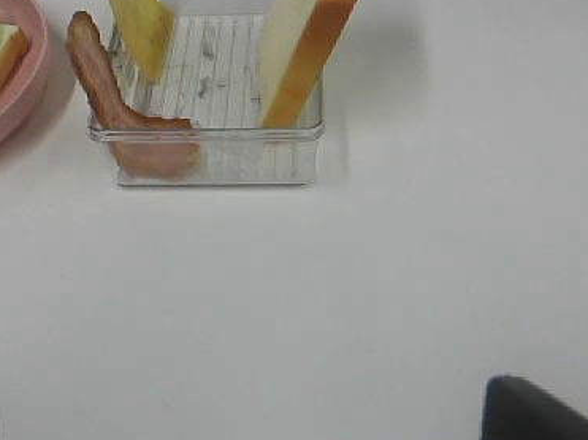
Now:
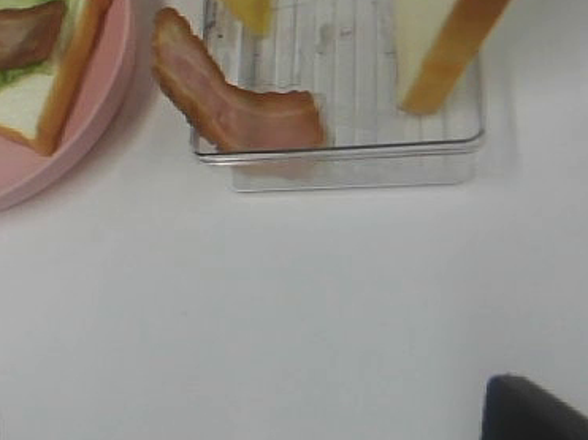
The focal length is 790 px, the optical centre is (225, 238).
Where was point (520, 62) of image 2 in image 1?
[355, 113]
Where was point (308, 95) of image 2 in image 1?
[188, 121]
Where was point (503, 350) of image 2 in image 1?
[334, 303]
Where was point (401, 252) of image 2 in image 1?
[256, 233]
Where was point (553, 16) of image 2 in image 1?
[380, 86]
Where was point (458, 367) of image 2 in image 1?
[298, 315]
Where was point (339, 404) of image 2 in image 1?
[196, 343]
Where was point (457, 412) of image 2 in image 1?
[295, 347]
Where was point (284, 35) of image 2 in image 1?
[172, 84]
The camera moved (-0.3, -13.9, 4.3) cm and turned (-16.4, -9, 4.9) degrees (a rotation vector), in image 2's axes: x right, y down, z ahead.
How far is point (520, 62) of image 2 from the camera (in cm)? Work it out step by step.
Same point in image 1: (355, 113)
Lens distortion: small
Without the rotation = (355, 113) rotated by (16.4, 9, -4.9) degrees = (484, -167)
Parallax in y = -167 - 62 = -229 px
Pixels from centre = -167 - 238 = -405 px
Depth = (focal length * move down - pixels from centre * move ahead) / parallax = (790 * (-13.9) - (-405) * 4.3) / (-229) = (-10981 - (-1741.5)) / (-229) = -9239.5 / (-229) = 40.3 cm
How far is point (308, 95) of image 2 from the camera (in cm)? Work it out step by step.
Same point in image 1: (188, 121)
Lens distortion: small
Without the rotation = (188, 121) rotated by (16.4, 9, -4.9) degrees = (294, -130)
Parallax in y = -130 - 95 = -225 px
Pixels from centre = -130 - 238 = -368 px
Depth = (focal length * move down - pixels from centre * move ahead) / parallax = (790 * (-13.9) - (-368) * 4.3) / (-225) = (-10981 - (-1582.4)) / (-225) = -9398.6 / (-225) = 41.8 cm
